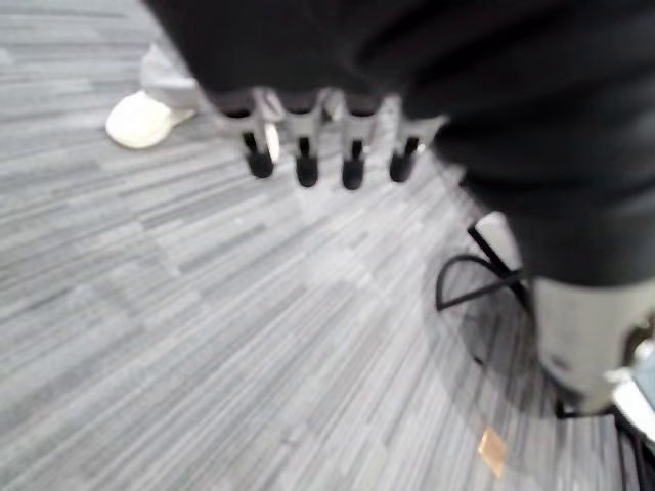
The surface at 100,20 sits 0.785 meters from the camera.
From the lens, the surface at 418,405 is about 0.783 meters away.
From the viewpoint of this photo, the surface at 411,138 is 0.126 meters away.
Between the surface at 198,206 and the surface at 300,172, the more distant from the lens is the surface at 198,206.
